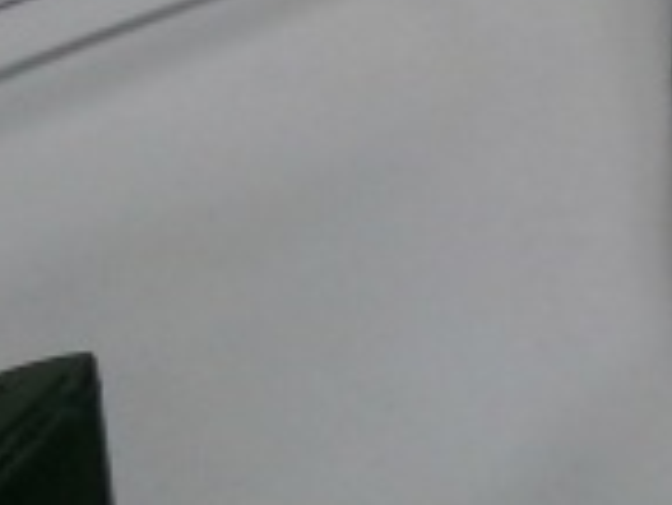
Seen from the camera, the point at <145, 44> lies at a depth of 21 centimeters.
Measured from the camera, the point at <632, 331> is 16 centimeters away.
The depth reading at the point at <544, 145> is 19 centimeters.
